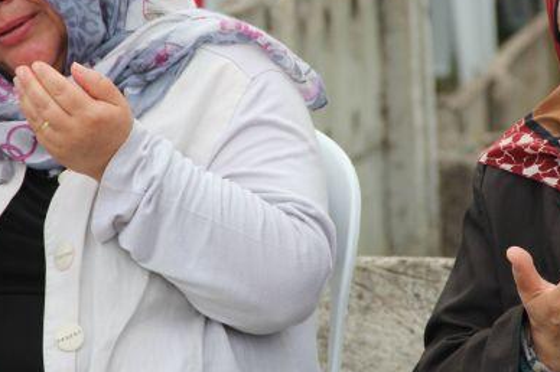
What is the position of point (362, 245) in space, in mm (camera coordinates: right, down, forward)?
(293, 212, 11964)

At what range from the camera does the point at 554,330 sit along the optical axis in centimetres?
492

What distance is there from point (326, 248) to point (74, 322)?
426 millimetres

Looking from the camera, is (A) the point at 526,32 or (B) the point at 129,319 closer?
(B) the point at 129,319

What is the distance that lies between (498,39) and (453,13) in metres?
1.21

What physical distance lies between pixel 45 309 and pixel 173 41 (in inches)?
21.8

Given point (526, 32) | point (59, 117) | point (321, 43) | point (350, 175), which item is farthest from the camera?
point (526, 32)

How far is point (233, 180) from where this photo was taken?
554cm

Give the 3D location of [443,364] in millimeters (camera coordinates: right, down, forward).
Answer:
(258, 280, 5324)

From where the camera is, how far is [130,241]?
5291 mm

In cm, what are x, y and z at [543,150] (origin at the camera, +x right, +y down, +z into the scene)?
(42, -6, 537)

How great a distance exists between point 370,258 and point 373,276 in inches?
1.6

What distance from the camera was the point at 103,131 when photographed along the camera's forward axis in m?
5.18

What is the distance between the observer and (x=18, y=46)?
592cm

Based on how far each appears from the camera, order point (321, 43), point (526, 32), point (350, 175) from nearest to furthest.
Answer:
point (350, 175) → point (321, 43) → point (526, 32)

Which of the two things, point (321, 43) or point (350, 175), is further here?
point (321, 43)

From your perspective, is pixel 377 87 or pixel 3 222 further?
pixel 377 87

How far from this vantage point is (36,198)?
5818 mm

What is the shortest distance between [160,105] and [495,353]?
2.97ft

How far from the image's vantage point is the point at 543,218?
5.37 m

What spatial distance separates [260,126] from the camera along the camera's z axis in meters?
5.65

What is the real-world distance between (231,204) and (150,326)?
0.29 metres

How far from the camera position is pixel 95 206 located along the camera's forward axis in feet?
17.7
